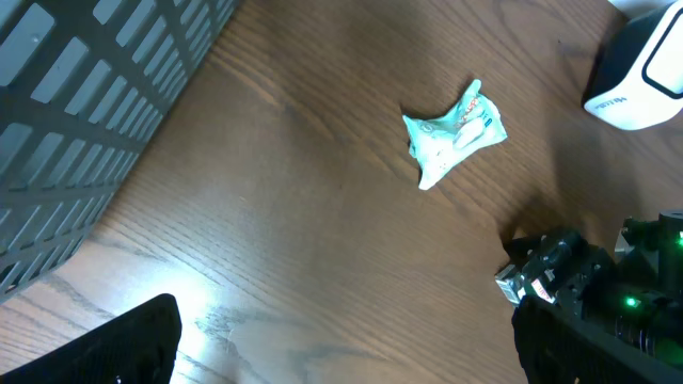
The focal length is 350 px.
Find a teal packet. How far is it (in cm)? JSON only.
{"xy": [446, 138], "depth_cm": 35.1}
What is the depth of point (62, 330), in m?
0.304
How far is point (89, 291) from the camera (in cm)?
30.9
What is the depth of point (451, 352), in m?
0.395
